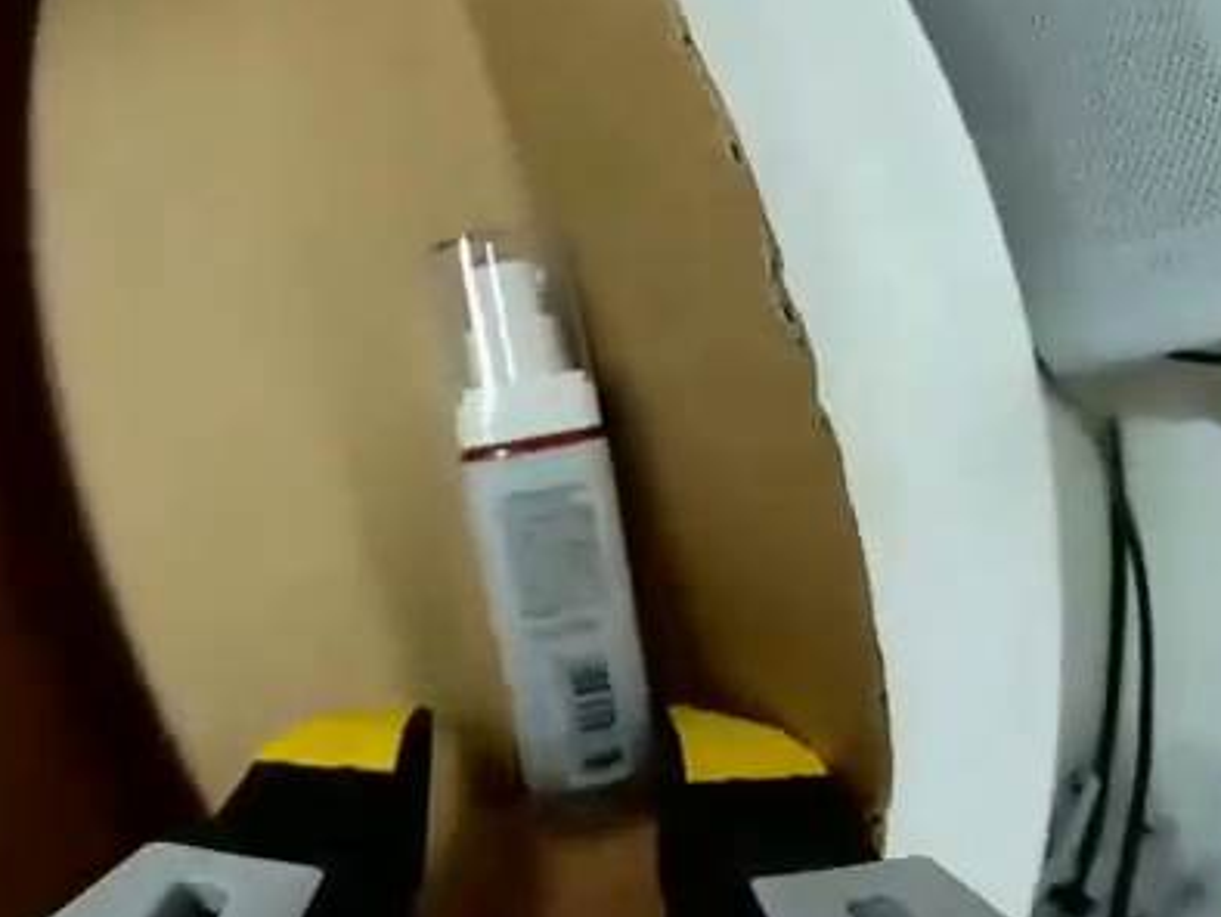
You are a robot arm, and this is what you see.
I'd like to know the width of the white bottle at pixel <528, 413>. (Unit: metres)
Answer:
0.025 m
